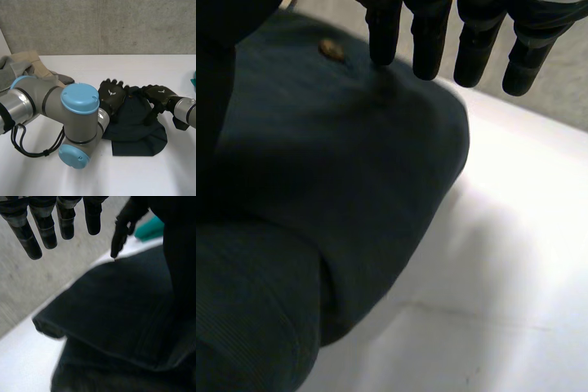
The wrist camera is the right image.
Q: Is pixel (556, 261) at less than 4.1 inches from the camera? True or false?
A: false
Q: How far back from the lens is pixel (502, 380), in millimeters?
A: 140
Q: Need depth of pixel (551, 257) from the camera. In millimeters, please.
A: 220
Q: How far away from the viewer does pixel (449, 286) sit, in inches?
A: 7.0
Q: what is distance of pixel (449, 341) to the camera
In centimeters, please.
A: 14.9
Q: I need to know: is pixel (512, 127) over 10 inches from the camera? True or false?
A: true
